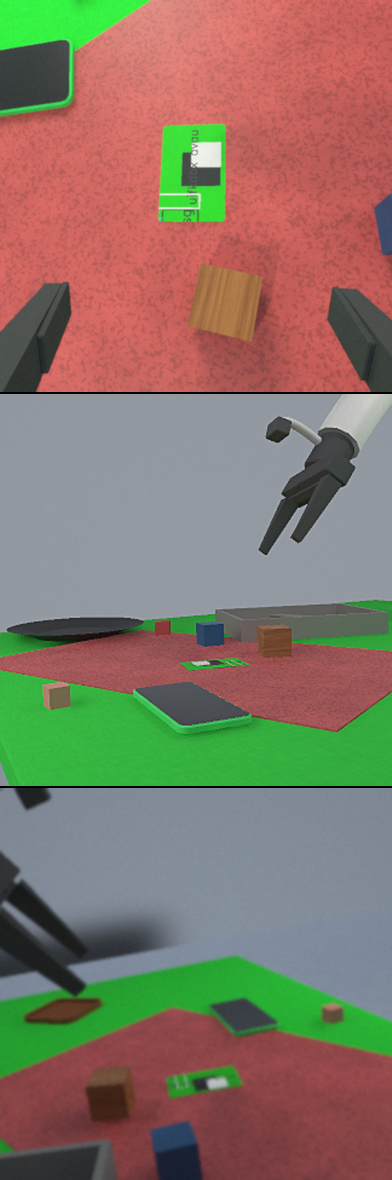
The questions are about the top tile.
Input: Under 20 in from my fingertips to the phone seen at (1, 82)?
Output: yes
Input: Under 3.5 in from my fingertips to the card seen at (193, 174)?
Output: no
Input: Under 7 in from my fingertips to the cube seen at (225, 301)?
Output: yes
